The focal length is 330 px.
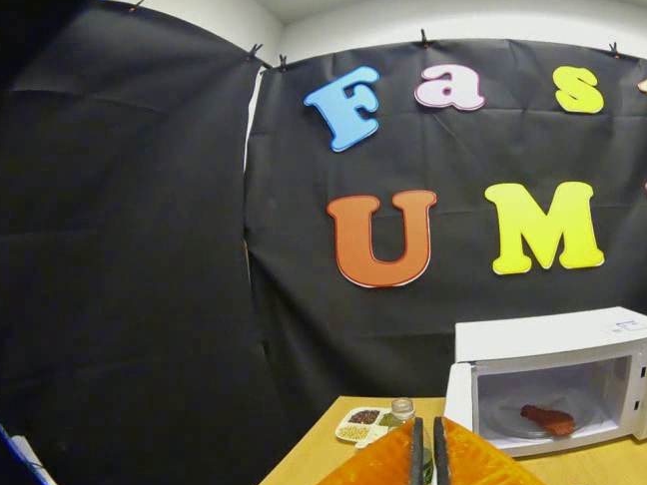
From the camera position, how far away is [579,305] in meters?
0.66

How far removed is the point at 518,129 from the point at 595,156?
269mm

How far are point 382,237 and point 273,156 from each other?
45.3cm

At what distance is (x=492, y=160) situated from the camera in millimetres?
802

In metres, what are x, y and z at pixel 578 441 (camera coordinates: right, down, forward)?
(0.387, 0.377, 0.296)

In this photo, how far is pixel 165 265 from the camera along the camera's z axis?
750 millimetres

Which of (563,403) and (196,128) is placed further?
(196,128)

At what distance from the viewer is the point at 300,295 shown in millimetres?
881

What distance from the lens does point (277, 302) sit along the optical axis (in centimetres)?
91.5

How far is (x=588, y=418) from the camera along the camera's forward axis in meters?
0.33

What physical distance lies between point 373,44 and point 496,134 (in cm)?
62.5

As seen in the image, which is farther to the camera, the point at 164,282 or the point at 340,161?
the point at 340,161

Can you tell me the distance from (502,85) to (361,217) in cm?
67.8

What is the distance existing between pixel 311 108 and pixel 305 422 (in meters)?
1.15

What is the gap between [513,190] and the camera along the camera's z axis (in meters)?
0.77

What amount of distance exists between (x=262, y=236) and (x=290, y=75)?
0.68m

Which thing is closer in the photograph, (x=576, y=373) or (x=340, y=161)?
(x=576, y=373)

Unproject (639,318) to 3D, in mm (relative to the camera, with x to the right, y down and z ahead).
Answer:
(565, 149, 350)

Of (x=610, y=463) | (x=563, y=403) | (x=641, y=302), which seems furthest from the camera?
(x=641, y=302)

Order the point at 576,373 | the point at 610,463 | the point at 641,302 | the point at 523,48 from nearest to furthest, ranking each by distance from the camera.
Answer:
the point at 610,463 → the point at 576,373 → the point at 641,302 → the point at 523,48

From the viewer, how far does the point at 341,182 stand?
93.0 cm

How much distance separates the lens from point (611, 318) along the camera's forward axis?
40.1cm

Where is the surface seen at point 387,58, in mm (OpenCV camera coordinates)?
(154, -748, 951)
